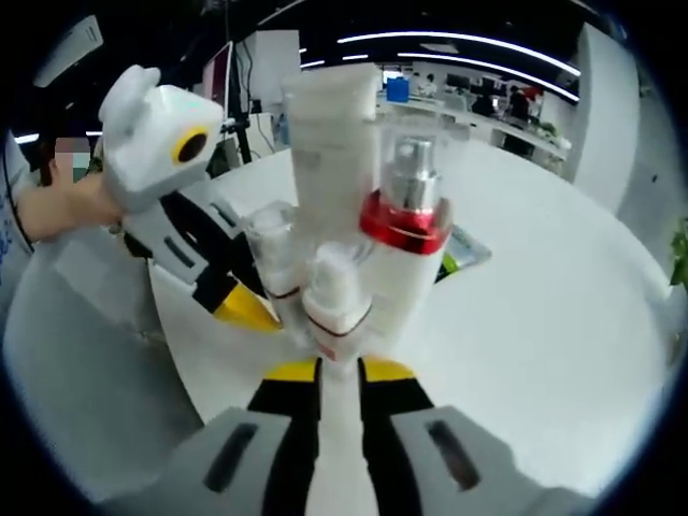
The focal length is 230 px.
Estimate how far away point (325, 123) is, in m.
0.088
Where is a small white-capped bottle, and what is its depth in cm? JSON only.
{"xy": [338, 303], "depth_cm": 9.2}
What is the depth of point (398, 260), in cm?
8.9
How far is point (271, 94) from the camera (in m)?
3.250
